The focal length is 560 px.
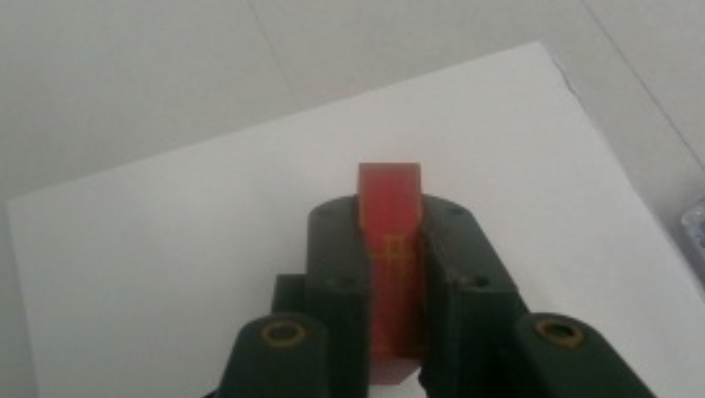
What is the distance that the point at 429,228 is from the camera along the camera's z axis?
0.307 feet

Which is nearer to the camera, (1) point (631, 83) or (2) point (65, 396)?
(2) point (65, 396)

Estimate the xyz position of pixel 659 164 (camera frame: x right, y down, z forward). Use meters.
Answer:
(0.081, -0.009, 0.150)

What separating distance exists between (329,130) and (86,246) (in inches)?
2.60

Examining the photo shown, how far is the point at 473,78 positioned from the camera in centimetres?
15.6

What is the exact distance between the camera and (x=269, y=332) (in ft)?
0.236

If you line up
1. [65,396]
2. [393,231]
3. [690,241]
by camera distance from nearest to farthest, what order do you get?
[393,231], [65,396], [690,241]

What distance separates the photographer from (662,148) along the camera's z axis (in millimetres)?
152

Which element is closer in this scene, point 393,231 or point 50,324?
point 393,231

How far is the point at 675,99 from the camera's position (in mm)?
158

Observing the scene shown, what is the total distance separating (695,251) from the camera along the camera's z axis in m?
0.140

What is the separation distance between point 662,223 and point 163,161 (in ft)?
0.414

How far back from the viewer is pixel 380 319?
9.0 cm

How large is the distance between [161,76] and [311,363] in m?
0.110

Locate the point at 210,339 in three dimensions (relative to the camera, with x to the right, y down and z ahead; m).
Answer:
(-0.032, 0.032, 0.124)

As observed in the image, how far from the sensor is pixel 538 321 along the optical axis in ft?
0.239

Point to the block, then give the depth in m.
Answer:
[388, 244], 0.095 m
